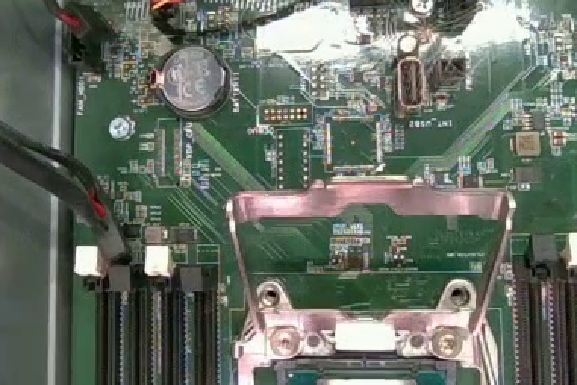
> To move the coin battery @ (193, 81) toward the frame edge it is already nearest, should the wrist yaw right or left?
Right.
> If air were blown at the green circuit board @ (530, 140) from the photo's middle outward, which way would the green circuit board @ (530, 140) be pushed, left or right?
Right.
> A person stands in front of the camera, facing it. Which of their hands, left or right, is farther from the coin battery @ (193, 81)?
Left.
